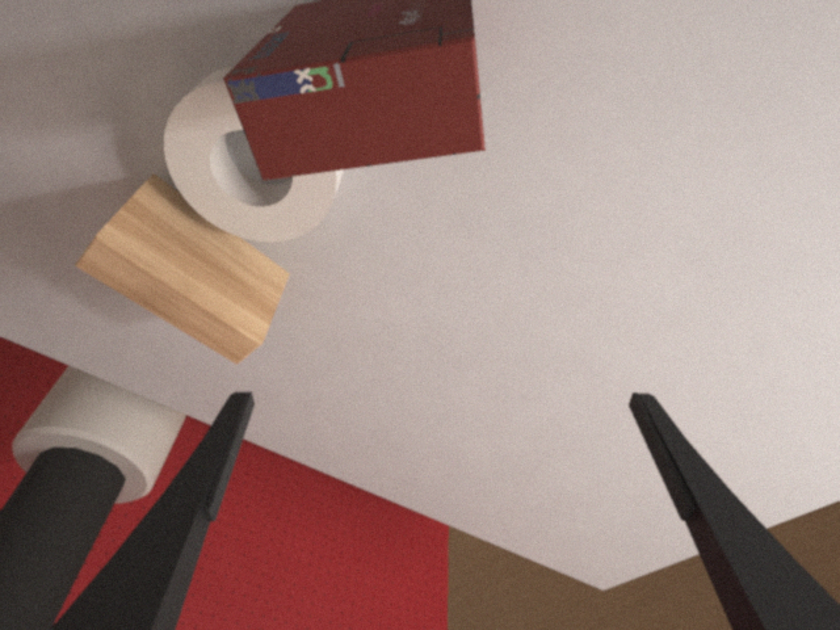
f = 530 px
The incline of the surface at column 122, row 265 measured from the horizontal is 1°.
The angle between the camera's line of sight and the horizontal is 49°.
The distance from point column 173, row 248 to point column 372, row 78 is 5.2 in.
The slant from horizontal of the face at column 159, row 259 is 90°.
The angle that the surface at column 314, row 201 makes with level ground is 0°.
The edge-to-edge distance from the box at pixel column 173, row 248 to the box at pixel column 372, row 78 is 3.2 in.
